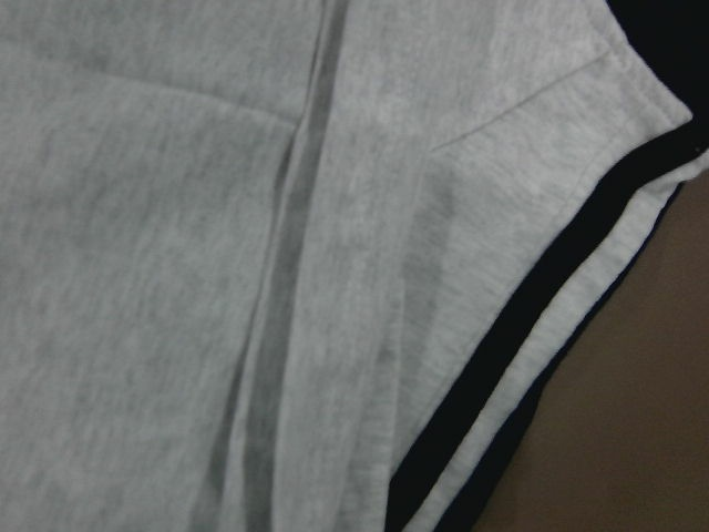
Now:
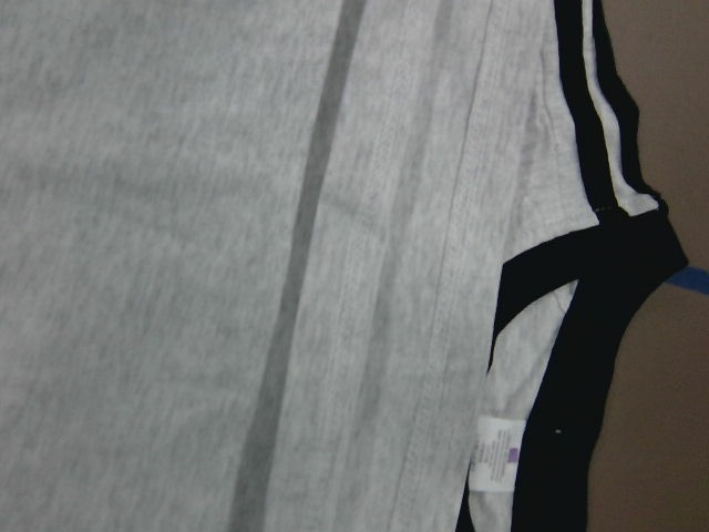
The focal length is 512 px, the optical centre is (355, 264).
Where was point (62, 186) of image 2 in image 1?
out of view
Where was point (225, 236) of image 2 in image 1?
out of view
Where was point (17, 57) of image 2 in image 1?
out of view
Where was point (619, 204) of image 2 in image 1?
out of view
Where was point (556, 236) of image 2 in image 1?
out of view
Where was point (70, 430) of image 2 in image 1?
out of view
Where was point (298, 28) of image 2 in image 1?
out of view
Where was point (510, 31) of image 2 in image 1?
out of view
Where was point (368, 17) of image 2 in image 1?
out of view
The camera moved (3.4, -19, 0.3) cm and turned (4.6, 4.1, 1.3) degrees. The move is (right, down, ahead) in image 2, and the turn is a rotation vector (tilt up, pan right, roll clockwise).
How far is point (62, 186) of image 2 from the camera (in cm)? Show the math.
In image 1: out of view, so can't triangulate
Depth by eye ≈ 15.4 cm
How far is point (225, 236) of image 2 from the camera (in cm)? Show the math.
In image 1: out of view, so can't triangulate
Depth by eye ≈ 16.5 cm
